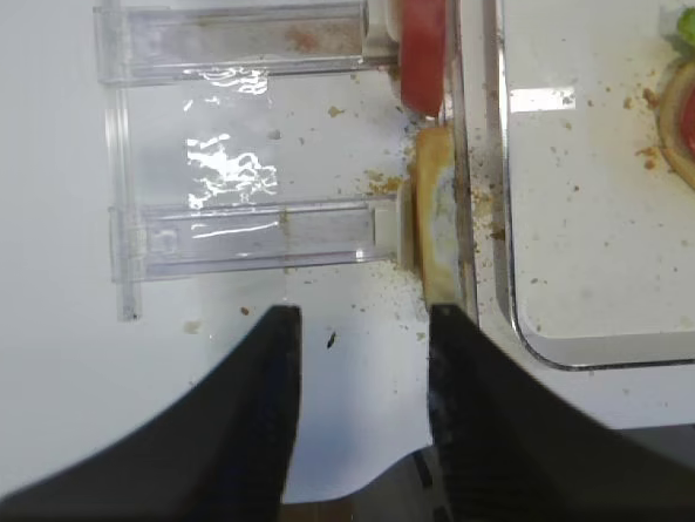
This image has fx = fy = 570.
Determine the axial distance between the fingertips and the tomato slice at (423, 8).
14.6 centimetres

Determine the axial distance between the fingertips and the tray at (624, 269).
16.9 centimetres

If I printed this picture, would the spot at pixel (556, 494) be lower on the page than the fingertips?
yep

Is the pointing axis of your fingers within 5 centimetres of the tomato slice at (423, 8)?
nope

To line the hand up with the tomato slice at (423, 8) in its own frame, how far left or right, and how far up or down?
2.6 centimetres to the right, 6.2 centimetres up

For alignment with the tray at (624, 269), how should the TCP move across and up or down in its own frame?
13.9 centimetres to the right, 6.8 centimetres down

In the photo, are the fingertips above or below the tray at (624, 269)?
below

